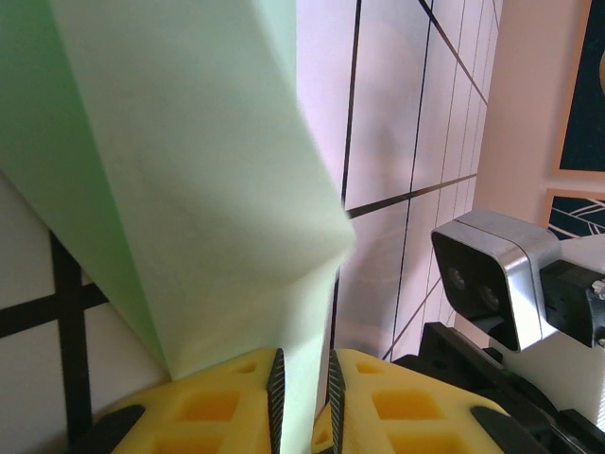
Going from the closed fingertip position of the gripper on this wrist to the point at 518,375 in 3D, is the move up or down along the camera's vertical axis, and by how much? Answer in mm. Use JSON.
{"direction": "down", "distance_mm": 29}

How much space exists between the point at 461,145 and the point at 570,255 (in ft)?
0.93

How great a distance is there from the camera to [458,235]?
148 millimetres

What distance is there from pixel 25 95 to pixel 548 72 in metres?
0.68

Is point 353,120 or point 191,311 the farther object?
point 353,120

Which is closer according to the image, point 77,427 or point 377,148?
point 77,427

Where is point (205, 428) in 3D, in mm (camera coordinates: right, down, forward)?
(-15, 32, 59)

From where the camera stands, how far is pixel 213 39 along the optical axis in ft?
0.23

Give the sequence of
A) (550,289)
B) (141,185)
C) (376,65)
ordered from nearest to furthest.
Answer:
(141,185), (550,289), (376,65)

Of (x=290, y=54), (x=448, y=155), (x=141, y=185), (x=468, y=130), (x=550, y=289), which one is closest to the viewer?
(x=141, y=185)

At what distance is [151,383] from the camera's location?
7.3 cm

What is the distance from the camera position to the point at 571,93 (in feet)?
1.79

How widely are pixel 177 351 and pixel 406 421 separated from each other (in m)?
0.04

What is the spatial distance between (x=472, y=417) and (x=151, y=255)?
0.06 meters

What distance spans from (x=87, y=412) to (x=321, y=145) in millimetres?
91

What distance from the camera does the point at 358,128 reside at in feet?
0.47

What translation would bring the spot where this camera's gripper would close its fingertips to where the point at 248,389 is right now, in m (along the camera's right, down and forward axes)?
(-0.011, -0.004, -0.023)

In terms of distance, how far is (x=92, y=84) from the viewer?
5.2 centimetres

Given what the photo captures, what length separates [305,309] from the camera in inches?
4.41

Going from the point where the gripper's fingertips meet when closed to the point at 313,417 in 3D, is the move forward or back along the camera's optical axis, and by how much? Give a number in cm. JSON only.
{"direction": "forward", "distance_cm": 4.1}

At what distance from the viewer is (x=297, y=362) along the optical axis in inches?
4.49

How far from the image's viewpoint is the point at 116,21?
0.176ft

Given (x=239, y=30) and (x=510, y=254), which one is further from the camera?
(x=510, y=254)

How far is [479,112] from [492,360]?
15.49 inches

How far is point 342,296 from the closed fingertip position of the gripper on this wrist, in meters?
0.06

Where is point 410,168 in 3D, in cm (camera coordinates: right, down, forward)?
(6.4, -3.5, 21.8)

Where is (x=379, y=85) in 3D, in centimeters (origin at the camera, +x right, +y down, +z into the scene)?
(3.3, -5.9, 15.4)
